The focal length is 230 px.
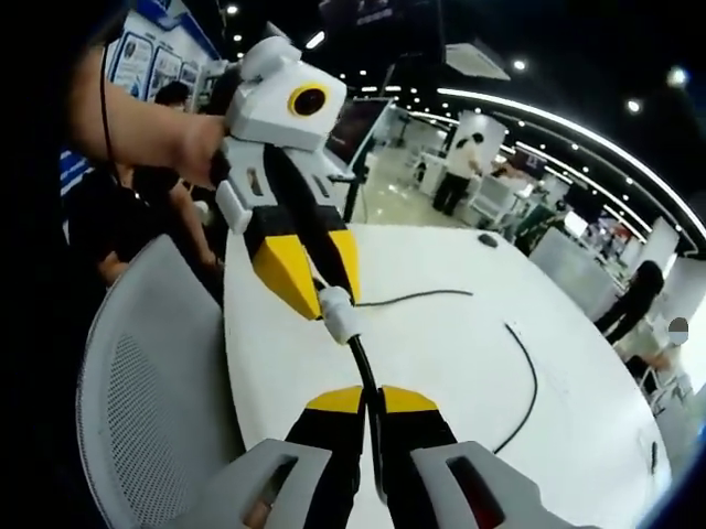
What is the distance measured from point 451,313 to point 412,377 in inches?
7.88

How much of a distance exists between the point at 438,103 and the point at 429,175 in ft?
9.03

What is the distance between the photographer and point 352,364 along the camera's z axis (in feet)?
1.07

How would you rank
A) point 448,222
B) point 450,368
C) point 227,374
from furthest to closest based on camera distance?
point 448,222, point 450,368, point 227,374

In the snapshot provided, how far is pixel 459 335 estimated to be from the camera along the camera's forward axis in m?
0.42

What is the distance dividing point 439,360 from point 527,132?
6.16m

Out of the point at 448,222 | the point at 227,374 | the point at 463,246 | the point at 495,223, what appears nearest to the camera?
the point at 227,374

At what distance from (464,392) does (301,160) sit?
38.7 centimetres

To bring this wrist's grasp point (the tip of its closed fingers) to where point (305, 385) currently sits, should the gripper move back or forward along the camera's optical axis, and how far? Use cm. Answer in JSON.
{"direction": "forward", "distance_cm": 15.4}

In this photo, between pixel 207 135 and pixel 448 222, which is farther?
pixel 448 222

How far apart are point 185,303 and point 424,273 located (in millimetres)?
509

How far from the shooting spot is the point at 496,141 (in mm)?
4289

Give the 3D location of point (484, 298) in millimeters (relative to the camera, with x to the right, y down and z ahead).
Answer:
(319, 64, 554)

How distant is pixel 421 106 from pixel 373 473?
22.282 feet

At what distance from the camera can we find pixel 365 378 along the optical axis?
0.11 m

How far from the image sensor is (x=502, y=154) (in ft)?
14.98

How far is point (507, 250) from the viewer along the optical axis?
916 millimetres

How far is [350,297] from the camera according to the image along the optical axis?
0.13 metres

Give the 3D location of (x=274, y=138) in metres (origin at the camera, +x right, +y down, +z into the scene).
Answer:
(-0.063, -0.096, 0.137)

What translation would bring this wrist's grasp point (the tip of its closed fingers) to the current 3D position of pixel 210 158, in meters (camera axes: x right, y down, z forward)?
(-0.122, -0.151, 0.010)

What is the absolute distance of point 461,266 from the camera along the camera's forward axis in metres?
0.66

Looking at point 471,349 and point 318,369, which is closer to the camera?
point 318,369

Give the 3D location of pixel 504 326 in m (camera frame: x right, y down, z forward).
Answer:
(0.341, 0.128, 0.480)

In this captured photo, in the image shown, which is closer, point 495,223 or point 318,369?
point 318,369

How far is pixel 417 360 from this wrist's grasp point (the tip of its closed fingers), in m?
0.26

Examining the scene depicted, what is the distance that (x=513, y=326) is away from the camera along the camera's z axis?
1.595 ft

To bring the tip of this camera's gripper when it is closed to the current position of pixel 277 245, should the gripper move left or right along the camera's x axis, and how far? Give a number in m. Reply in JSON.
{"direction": "left", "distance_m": 0.048}
